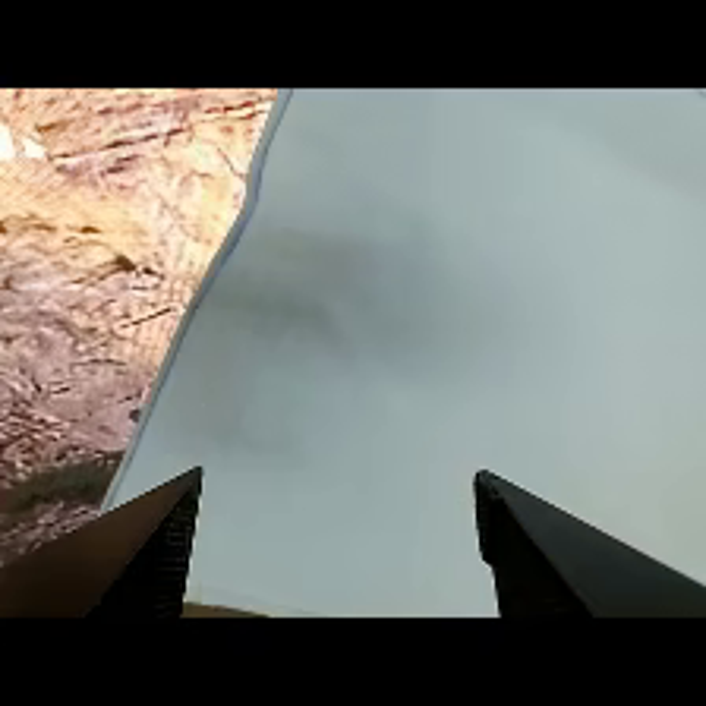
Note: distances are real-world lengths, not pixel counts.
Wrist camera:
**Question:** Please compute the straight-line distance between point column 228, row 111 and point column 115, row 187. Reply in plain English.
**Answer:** I'd say 0.041 m.

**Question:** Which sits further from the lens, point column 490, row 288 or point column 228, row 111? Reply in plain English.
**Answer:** Point column 490, row 288 is farther.

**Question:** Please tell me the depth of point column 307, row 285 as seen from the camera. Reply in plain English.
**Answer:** I'd estimate 0.252 m.

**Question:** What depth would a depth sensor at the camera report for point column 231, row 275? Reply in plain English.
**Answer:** Approximately 0.246 m.

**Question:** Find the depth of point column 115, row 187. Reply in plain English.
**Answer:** It's 0.225 m away.

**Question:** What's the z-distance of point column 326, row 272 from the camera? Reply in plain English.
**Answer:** Somewhere near 0.252 m.

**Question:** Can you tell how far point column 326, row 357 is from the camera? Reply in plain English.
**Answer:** Somewhere near 0.263 m.

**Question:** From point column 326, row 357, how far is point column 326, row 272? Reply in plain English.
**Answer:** roughly 0.030 m

